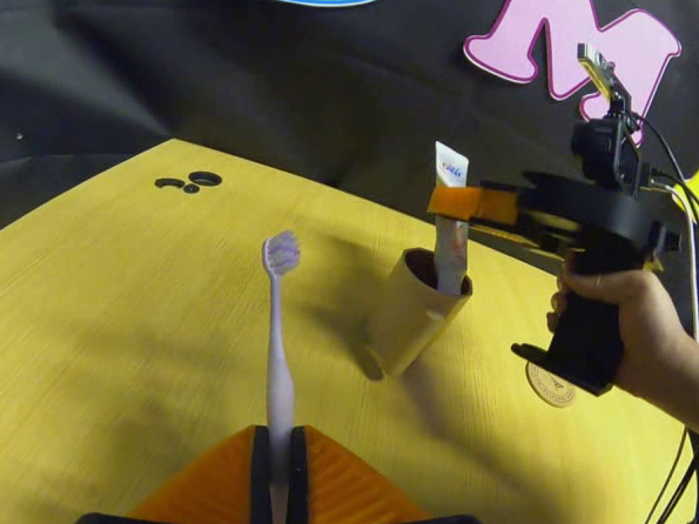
Query: How far is the toothbrush @ (276, 353) located from the cup @ (414, 313) in m?
Result: 0.167
Query: Is it more than 0.4 m from the camera to the desktop @ (62, 353)?
Result: Nope
Query: When you look at this picture and think about how far things are from the camera, which would you say is nearer, the toothbrush @ (276, 353) or the cup @ (414, 313)?
Result: toothbrush
